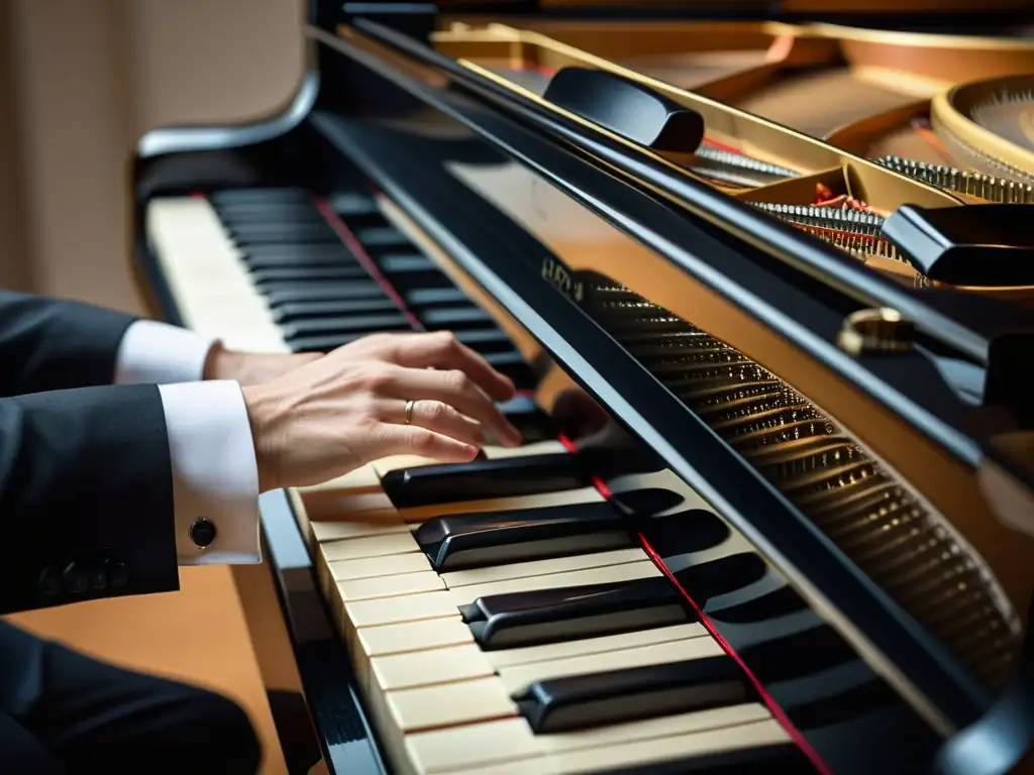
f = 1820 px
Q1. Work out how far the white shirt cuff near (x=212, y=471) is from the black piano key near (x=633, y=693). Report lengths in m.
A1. Close to 0.264 m.

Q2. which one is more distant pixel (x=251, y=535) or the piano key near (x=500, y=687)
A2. I'd go with pixel (x=251, y=535).

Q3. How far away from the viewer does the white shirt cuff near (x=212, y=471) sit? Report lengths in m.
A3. 0.889 m from the camera.

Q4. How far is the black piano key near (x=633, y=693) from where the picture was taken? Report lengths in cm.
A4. Somewhere near 73.1 cm.

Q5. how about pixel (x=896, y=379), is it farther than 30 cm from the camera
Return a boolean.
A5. true

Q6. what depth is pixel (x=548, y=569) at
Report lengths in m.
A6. Depth: 0.823 m.

